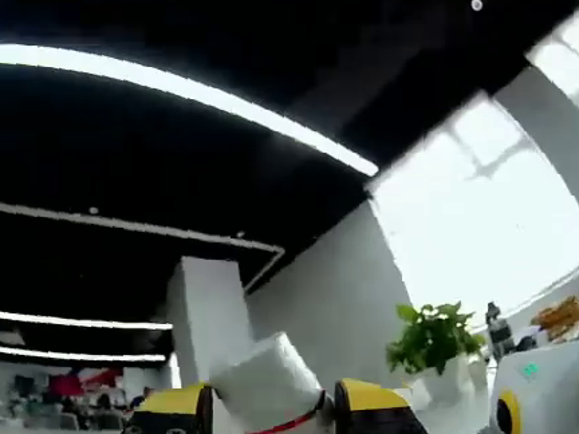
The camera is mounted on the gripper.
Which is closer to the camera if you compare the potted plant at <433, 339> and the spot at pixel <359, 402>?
spot at pixel <359, 402>
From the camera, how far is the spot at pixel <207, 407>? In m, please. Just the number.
0.081
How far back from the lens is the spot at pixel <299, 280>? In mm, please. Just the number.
3519
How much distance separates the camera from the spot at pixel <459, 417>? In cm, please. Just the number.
45.9
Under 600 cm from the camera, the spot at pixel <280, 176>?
yep
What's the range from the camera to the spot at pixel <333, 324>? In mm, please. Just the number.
2939
